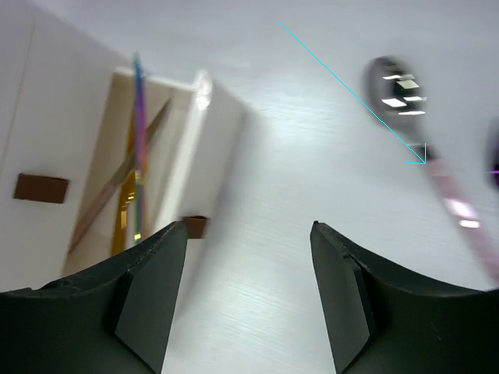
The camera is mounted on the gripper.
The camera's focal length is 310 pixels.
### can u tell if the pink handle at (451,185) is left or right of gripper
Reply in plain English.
From what I can see, right.

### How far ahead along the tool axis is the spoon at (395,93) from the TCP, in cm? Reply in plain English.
Approximately 15.0cm.

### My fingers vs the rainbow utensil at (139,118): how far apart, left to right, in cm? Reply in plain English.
9.8cm left, roughly.

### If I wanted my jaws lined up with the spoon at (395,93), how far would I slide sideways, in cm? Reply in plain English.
Should be 12.7cm right.

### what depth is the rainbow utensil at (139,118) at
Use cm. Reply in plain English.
Close to 27.9cm.

